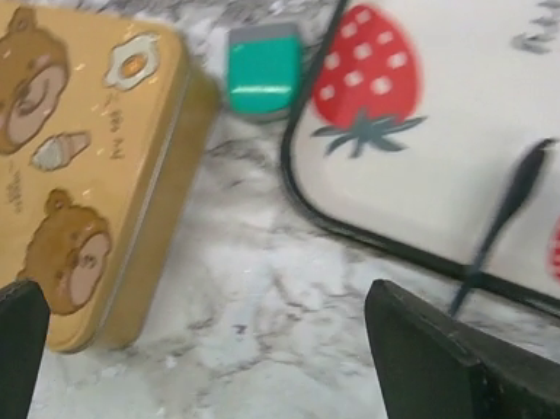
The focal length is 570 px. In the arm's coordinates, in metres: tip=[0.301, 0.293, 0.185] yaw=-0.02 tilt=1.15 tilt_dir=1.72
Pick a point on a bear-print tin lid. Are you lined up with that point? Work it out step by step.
Bear-print tin lid: pixel (22, 159)
Spot straight below the gripper: (325, 333)
Offset right in the picture ≈ -0.152 m
Offset up in the picture ≈ 0.096 m
Picture right, in the arm's axes = (cos(yaw), sin(yaw)) = (cos(-0.02), sin(-0.02)) = (1.000, -0.020)
Picture up, in the arm's axes = (-sin(yaw), cos(yaw)) = (0.020, 1.000)
Move = offset right × picture right + offset up × picture up = -0.152 × (1.000, -0.020) + 0.096 × (0.020, 1.000) = (-0.150, 0.099) m
Goal = tip + move = (0.301, 0.293) + (-0.150, 0.099) = (0.151, 0.392) m
Distance to move = √((-0.150)² + 0.099²) = 0.180 m
Lined up (within 0.02 m)? 0.180 ≥ 0.02, so no
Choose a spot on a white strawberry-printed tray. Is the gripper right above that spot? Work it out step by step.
White strawberry-printed tray: pixel (477, 42)
Spot straight below the gripper: (325, 333)
Offset right in the picture ≈ 0.091 m
Offset up in the picture ≈ 0.147 m
Picture right, in the arm's axes = (cos(yaw), sin(yaw)) = (cos(-0.02), sin(-0.02)) = (1.000, -0.020)
Picture up, in the arm's axes = (-sin(yaw), cos(yaw)) = (0.020, 1.000)
Move = offset right × picture right + offset up × picture up = 0.091 × (1.000, -0.020) + 0.147 × (0.020, 1.000) = (0.094, 0.145) m
Goal = tip + move = (0.301, 0.293) + (0.094, 0.145) = (0.395, 0.438) m
Distance to move = √(0.094² + 0.145²) = 0.173 m
Lined up (within 0.02 m)? 0.173 ≥ 0.02, so no
